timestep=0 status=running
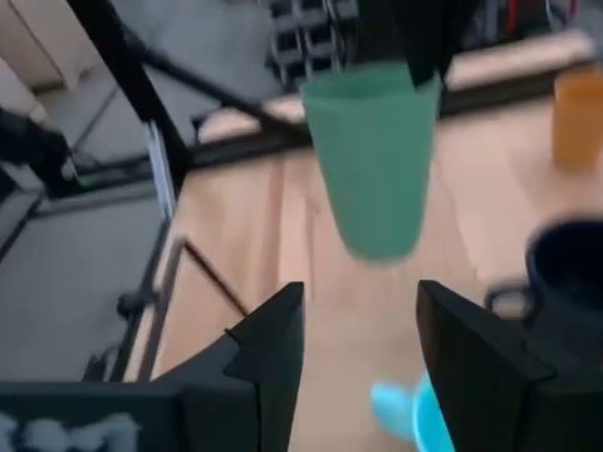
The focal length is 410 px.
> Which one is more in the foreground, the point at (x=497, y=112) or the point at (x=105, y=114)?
The point at (x=497, y=112).
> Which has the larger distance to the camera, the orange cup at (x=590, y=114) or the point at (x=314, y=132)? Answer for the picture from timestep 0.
The orange cup at (x=590, y=114).
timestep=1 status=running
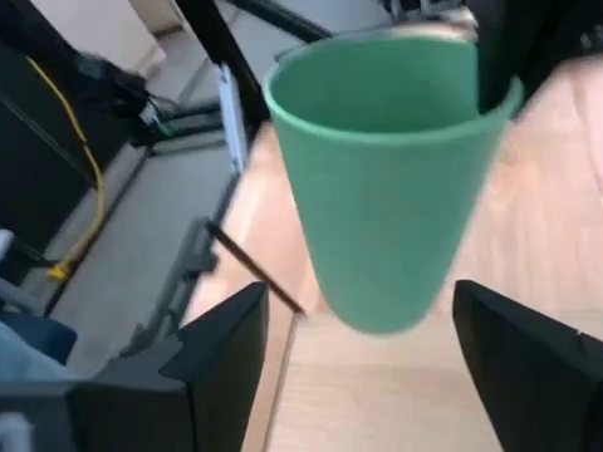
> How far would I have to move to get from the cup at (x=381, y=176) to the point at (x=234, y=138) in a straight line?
50.3 cm.
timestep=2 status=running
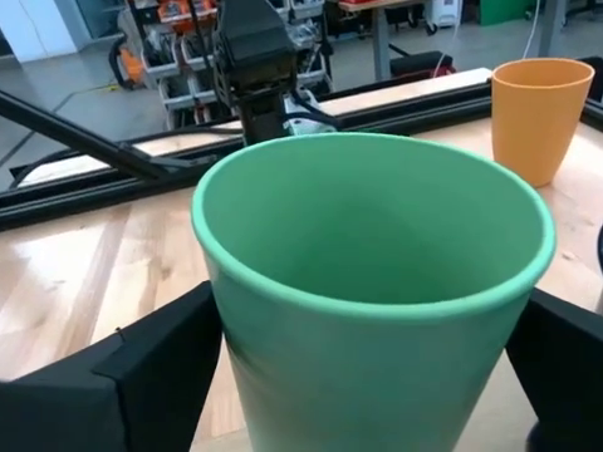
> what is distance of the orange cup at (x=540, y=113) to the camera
32.5 cm.
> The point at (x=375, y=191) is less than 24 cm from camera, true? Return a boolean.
True
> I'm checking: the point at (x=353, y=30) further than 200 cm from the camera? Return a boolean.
True
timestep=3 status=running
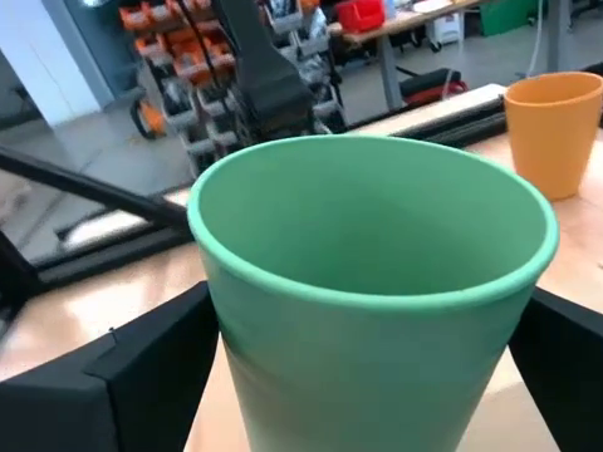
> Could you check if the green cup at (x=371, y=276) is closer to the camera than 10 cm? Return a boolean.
False
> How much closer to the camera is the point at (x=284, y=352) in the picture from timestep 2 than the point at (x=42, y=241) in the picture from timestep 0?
217.6 cm.
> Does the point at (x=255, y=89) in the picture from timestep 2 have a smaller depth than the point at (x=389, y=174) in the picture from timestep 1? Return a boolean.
False
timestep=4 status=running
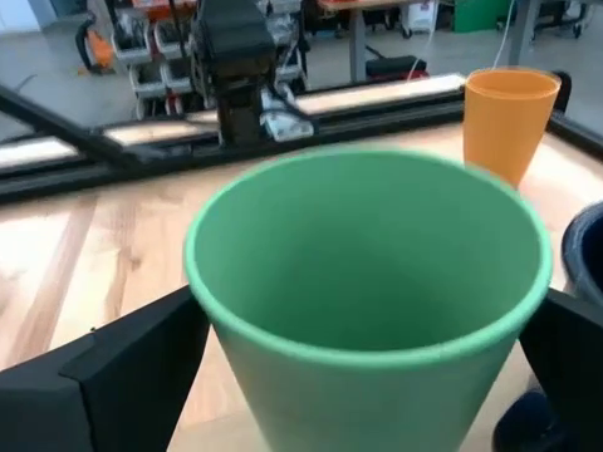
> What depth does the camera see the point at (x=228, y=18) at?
40.7 cm.
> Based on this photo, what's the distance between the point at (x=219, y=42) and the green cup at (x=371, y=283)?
34.4 cm.
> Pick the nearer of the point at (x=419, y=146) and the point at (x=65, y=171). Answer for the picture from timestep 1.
The point at (x=419, y=146).
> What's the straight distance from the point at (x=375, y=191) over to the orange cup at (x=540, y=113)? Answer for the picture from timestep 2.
27.8 cm.
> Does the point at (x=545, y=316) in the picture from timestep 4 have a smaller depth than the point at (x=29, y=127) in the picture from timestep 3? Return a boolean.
True
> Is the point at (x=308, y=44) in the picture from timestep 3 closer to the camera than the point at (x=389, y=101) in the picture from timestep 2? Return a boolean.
False
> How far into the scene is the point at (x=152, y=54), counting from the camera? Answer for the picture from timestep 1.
336.8 cm.
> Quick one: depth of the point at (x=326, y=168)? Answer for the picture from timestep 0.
25.8 cm.
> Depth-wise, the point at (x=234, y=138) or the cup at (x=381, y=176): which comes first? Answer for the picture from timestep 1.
The cup at (x=381, y=176).
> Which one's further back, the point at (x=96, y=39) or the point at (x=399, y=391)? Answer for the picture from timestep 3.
The point at (x=96, y=39).
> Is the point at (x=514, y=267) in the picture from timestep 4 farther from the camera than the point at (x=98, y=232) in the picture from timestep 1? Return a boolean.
False
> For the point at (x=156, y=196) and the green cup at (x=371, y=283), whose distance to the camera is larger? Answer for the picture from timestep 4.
The point at (x=156, y=196).
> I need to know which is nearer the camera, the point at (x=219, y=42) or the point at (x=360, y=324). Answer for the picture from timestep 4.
The point at (x=360, y=324).
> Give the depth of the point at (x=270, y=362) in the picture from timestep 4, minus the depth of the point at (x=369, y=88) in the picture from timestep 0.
-20.6 cm.
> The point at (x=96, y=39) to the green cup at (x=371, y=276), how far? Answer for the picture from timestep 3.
551.5 cm.
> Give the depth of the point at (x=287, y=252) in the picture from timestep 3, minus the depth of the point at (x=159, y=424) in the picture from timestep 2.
6.7 cm.
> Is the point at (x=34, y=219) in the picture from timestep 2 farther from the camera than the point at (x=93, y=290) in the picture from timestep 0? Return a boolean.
False
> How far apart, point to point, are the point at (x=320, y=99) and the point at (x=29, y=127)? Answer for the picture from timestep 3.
470.5 cm.
